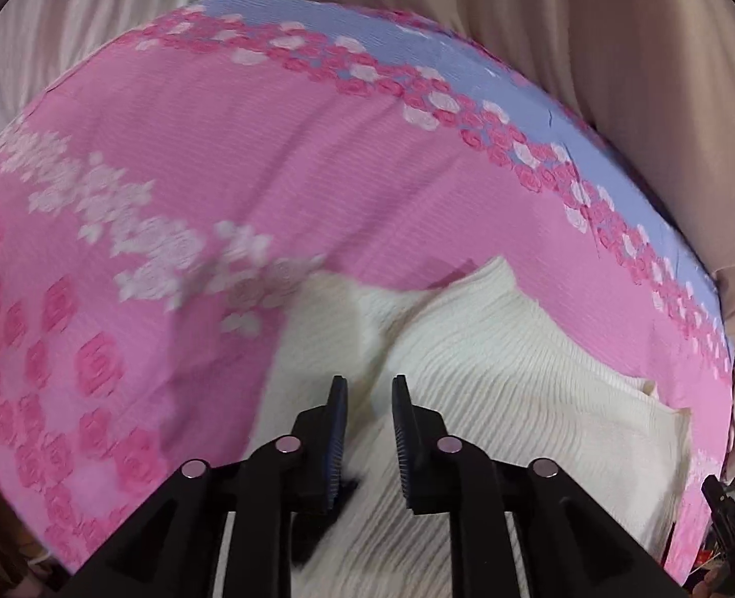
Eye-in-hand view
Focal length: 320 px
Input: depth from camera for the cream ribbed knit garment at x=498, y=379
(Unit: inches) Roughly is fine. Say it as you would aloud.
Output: six inches
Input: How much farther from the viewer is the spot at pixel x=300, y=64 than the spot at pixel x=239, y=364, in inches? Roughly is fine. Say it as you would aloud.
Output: four inches
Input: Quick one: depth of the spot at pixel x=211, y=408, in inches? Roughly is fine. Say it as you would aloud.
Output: six inches
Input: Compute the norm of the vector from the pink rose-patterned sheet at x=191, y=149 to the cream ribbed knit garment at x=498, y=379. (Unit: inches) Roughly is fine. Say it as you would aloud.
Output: ten inches
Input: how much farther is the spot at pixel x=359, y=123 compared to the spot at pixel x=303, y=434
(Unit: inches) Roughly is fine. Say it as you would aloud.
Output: six inches
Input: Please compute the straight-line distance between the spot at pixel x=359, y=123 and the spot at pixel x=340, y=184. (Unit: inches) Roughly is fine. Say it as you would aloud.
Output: three inches
